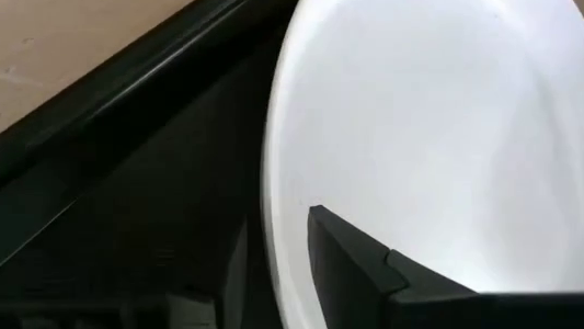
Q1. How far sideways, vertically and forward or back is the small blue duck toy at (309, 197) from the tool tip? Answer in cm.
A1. Small blue duck toy not found

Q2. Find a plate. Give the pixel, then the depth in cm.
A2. (428, 111), 16.6 cm

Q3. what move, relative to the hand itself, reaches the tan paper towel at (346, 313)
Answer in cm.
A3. Not visible

